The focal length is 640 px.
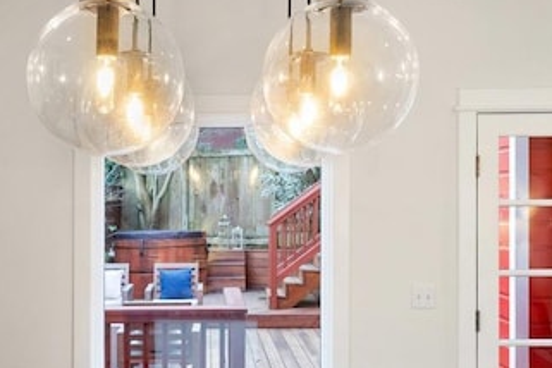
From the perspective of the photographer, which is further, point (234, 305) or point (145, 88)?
point (234, 305)

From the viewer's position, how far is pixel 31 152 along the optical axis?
302 cm

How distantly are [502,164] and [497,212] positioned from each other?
240 mm

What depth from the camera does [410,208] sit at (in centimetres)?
316

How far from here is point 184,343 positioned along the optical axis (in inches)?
155

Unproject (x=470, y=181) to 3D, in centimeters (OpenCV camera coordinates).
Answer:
(93, -1, 316)

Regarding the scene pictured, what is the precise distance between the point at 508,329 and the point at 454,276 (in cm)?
39

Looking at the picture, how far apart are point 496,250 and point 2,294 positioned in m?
2.38

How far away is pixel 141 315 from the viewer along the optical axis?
3811 millimetres

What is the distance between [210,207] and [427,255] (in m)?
3.48

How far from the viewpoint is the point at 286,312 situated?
6.03m

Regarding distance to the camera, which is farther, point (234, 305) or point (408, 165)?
point (234, 305)

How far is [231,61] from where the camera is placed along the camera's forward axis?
123 inches

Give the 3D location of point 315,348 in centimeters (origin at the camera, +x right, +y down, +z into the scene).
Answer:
(33, 141, 549)

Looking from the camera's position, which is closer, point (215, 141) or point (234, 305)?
point (234, 305)

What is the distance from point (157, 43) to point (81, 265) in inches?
76.1

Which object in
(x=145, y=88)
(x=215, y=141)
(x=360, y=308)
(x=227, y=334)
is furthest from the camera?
(x=215, y=141)

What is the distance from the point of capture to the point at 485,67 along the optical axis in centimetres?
320

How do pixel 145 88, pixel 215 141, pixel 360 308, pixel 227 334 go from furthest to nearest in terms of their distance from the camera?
pixel 215 141, pixel 227 334, pixel 360 308, pixel 145 88

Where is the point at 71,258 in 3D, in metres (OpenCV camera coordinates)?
(-0.99, 0.36, 3.02)

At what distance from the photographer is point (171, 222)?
622 centimetres

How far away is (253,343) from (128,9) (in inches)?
185

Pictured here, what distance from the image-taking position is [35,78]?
1207mm
